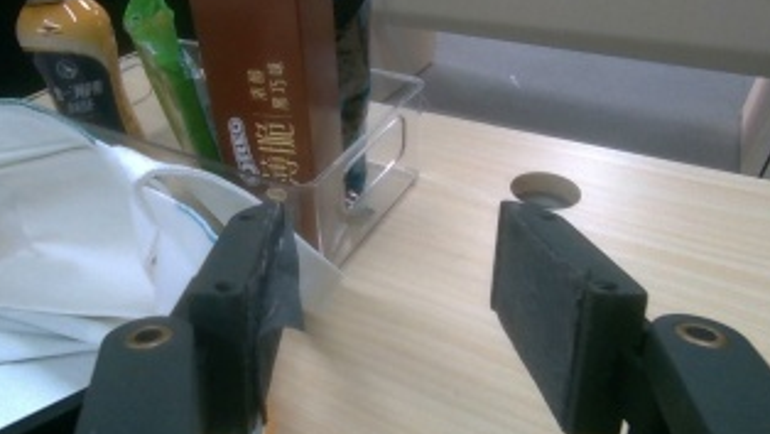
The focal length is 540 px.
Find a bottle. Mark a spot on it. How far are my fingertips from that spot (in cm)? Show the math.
Where the fingertips would meet: at (384, 238), depth ≈ 11.2 cm
Bottle: at (62, 28), depth ≈ 33.5 cm
Ahead = object depth - fingertip depth = 33.5 - 11.2 = 22.3 cm
Right of the fingertips ≈ -18.6 cm
Down from the fingertips ≈ -11.9 cm
Total distance = √(ahead² + right² + down²) = √(22.3² + (-18.6)² + (-11.9)²) = 31.4 cm
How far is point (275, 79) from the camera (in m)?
0.25
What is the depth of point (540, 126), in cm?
181.7
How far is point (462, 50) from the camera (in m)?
2.39
